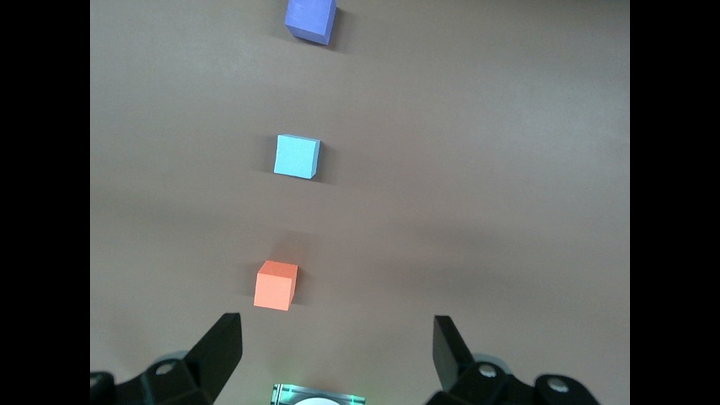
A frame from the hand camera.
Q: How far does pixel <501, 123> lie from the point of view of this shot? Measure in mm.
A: I'd say 562mm.
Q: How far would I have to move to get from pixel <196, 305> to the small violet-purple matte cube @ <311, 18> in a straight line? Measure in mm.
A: Just about 551mm.
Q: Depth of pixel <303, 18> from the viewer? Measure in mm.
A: That's 464mm.
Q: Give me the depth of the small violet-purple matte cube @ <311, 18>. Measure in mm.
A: 465mm, roughly.
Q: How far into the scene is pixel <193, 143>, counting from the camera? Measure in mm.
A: Around 558mm.
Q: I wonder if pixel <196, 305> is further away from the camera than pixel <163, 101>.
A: yes
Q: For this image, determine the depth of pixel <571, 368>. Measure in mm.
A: 681mm.
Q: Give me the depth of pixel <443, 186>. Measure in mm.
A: 585mm from the camera.
